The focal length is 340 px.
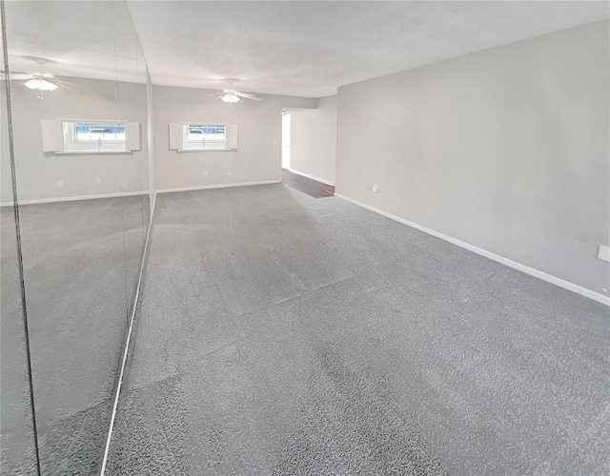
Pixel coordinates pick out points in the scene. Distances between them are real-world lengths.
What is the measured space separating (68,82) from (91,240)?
0.65 meters

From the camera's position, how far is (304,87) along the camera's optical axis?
7289 mm

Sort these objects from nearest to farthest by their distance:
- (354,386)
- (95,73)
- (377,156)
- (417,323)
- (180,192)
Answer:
(95,73)
(354,386)
(417,323)
(377,156)
(180,192)

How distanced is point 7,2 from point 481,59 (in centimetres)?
466

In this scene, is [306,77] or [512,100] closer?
[512,100]

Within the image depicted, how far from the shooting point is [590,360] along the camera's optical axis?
232 cm

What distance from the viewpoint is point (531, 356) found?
2346 millimetres

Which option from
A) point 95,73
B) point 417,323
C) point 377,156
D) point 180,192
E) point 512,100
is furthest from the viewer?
point 180,192

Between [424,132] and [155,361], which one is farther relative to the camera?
[424,132]

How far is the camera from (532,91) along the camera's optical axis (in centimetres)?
359

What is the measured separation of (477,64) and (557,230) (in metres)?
2.21

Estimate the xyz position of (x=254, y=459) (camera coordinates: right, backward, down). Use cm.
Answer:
(-23, -154, 100)

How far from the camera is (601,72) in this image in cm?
302

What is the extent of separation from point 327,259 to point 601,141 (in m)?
2.81

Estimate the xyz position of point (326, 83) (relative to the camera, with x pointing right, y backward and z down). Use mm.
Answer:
(418, -6668, -3021)

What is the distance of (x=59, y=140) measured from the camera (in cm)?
108

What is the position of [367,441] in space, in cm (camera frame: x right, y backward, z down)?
(30, -165, 98)

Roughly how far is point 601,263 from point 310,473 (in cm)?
332

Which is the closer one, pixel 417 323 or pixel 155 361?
pixel 155 361

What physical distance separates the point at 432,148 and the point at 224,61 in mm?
3200

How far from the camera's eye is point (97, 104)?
1.58 m

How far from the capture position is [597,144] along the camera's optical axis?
10.2 feet

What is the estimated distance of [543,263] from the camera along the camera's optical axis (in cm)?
366
